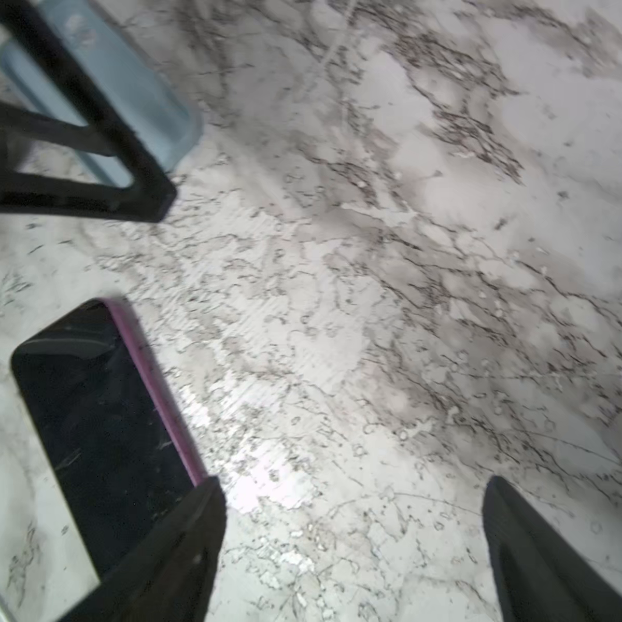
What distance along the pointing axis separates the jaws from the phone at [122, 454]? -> approximately 80 mm
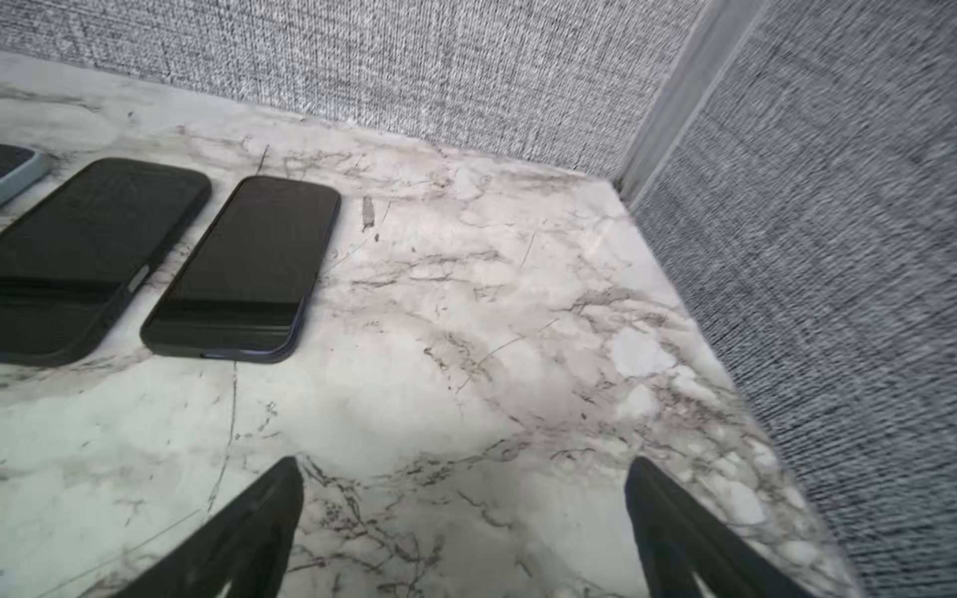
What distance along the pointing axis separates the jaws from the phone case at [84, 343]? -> approximately 74 mm
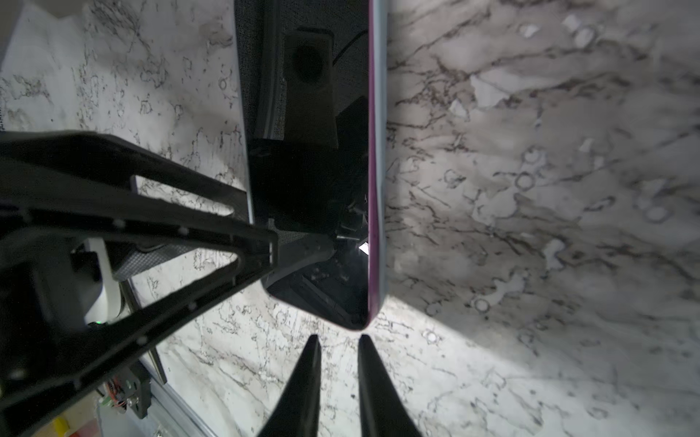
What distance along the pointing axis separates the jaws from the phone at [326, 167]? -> approximately 46 mm
